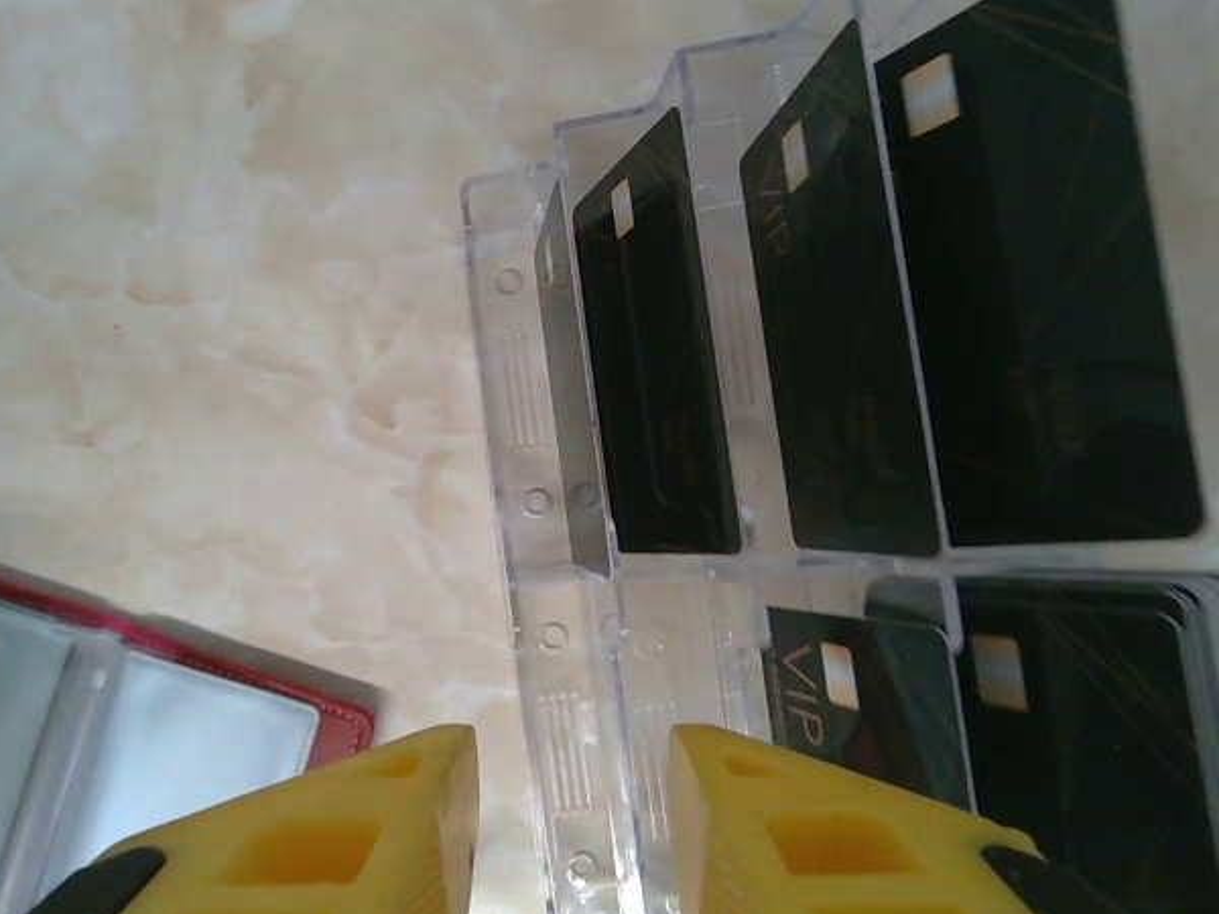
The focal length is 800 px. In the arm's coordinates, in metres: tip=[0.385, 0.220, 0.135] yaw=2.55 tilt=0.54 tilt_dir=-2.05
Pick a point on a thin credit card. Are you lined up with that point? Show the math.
Thin credit card: pixel (634, 224)
Where the gripper would land: (599, 629)
Gap right in the image ≈ 0.010 m
Gap up in the image ≈ 0.091 m
Image right, in the arm's axes = (cos(yaw), sin(yaw)) = (cos(2.55), sin(2.55)) = (-0.830, 0.558)
Image up, in the arm's axes = (-sin(yaw), cos(yaw)) = (-0.558, -0.830)
Move = gap right × image right + gap up × image up = 0.010 × (-0.830, 0.558) + 0.091 × (-0.558, -0.830) = (-0.059, -0.070) m
Target = tip + move = (0.385, 0.220) + (-0.059, -0.070) = (0.326, 0.150) m
Length of the move = √((-0.059)² + (-0.070)²) = 0.092 m
Lined up (within 0.02 m)? 0.092 ≥ 0.02, so no
